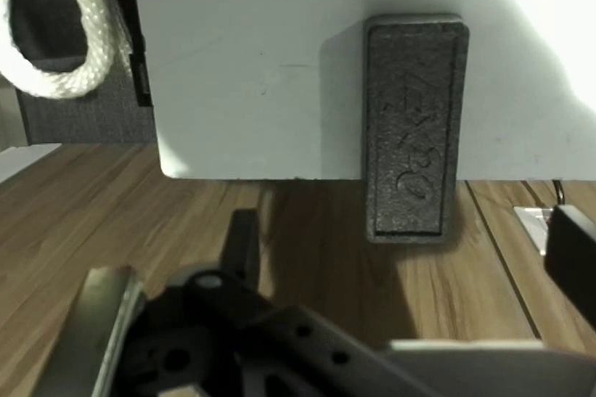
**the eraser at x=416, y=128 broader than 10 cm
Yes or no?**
no

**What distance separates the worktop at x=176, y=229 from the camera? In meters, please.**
0.849

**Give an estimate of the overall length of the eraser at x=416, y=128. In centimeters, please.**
12.5

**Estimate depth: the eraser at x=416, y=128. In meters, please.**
0.281

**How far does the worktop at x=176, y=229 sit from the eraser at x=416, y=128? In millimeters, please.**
639

